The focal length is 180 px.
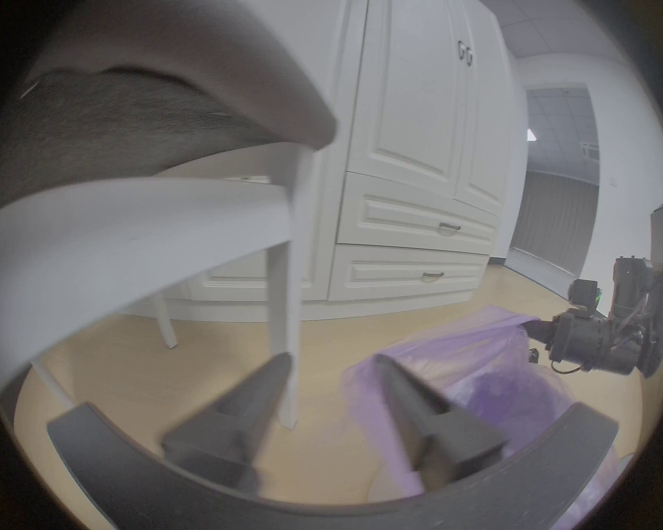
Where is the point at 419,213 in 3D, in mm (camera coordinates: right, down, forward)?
(264, -157, 494)

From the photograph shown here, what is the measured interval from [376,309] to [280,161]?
59.1 cm

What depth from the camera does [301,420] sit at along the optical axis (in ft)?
0.904

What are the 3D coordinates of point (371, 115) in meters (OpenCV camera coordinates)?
(0.100, -0.373, 0.356)

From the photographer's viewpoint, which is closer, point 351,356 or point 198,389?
point 198,389

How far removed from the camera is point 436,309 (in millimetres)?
695

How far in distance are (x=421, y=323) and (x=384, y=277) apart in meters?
0.245

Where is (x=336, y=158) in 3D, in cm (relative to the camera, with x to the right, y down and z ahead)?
(1.3, -25.2, 38.3)

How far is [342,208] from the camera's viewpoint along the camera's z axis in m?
0.434

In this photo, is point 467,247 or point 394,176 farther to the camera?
point 467,247

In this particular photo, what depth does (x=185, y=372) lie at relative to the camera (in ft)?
0.997

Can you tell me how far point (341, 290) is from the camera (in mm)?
537

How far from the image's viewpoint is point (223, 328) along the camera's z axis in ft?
1.524

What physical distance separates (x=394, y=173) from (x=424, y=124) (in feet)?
0.624

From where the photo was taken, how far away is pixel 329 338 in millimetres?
504

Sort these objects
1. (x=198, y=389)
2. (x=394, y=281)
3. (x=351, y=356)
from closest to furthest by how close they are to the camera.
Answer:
(x=198, y=389) → (x=351, y=356) → (x=394, y=281)

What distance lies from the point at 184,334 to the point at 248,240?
536mm

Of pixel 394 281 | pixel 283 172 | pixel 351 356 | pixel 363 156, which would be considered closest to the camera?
pixel 283 172

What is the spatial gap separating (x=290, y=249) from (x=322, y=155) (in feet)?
1.123

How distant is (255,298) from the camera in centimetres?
47.3

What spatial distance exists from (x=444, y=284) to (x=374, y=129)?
624 millimetres

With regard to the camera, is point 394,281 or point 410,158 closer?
point 410,158

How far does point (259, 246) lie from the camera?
9.8cm
